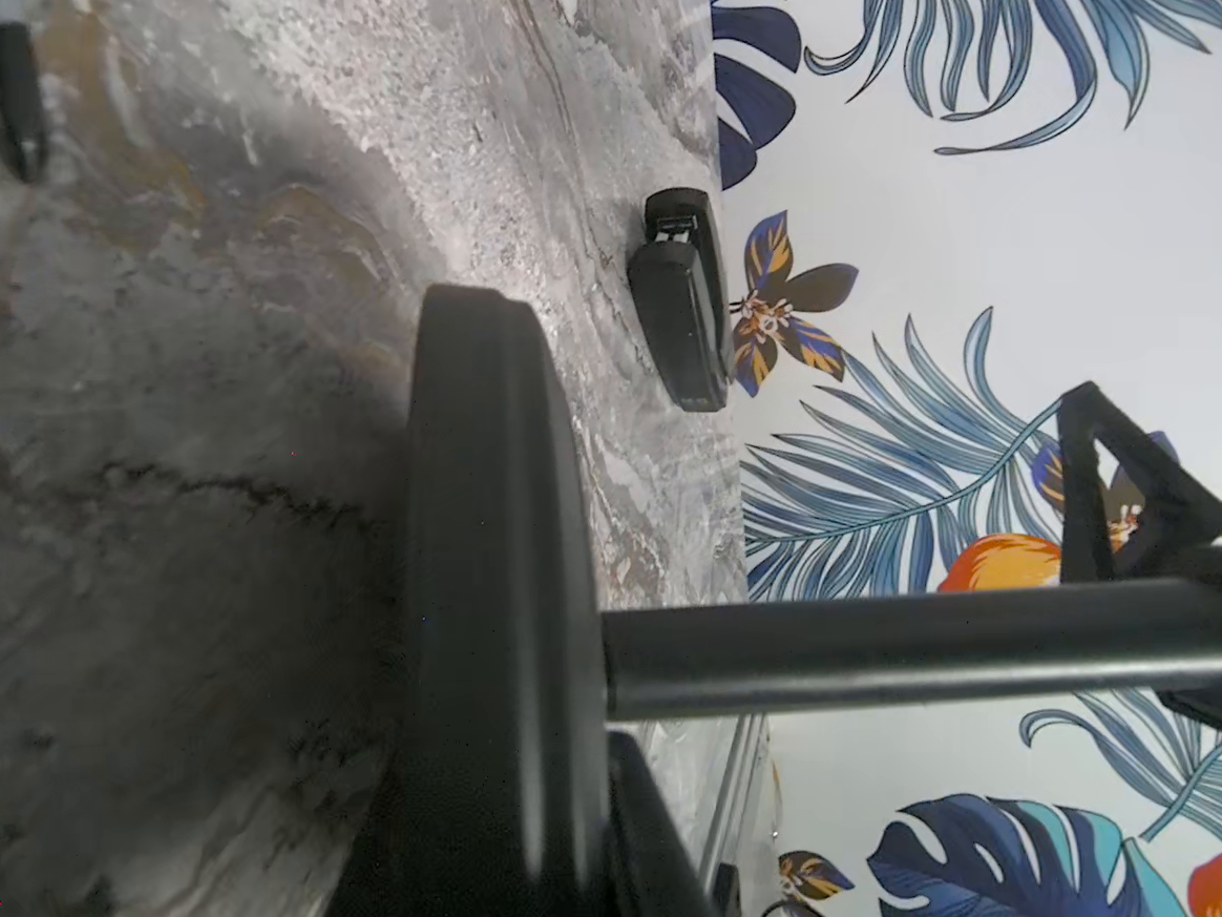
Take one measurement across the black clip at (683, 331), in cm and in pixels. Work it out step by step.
Real size ≈ 10.2 cm
Edge pixels: (661, 190), (696, 412)
Size in pixels = √((696 − 661)² + (412 − 190)²) = 225 px
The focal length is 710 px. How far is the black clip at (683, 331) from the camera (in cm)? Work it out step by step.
Distance = focal length × real size ÷ size in pixels = 710 × 10.2 ÷ 225 = 32.2 cm
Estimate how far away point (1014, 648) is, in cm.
10.8
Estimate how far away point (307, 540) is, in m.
0.122
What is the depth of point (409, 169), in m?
0.153
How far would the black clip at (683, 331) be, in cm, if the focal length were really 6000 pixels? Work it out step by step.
Distance = focal length × real size ÷ size in pixels = 6000 × 10.2 ÷ 225 = 272.0 cm
